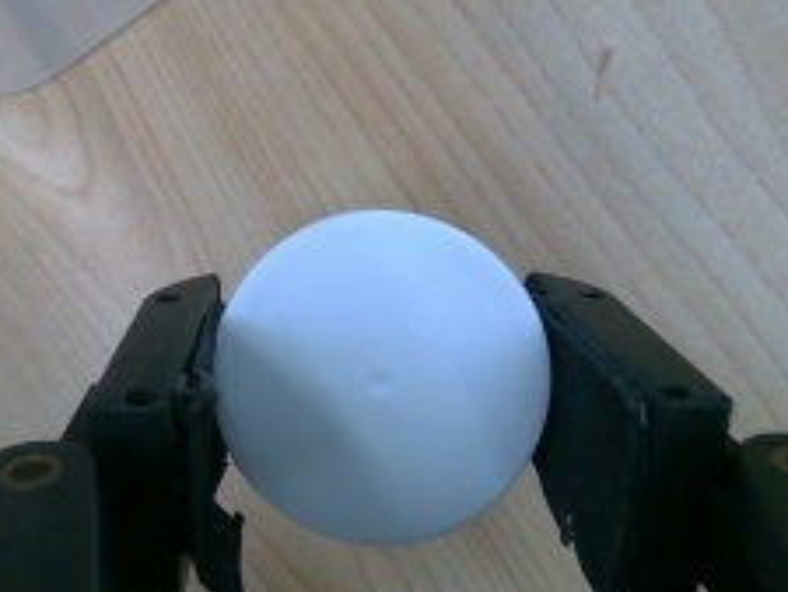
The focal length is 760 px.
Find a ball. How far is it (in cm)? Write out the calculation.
Pixel: (379, 355)
Edges: (381, 211), (381, 541)
Span in the image = 541 - 211 = 330 px
True span: about 3.9 cm
Distance = focal length * true span / span in the image = 760 * 3.9 / 330 = 9.0 cm
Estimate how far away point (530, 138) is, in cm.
15.2
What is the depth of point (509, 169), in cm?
15.2
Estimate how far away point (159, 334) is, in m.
0.089
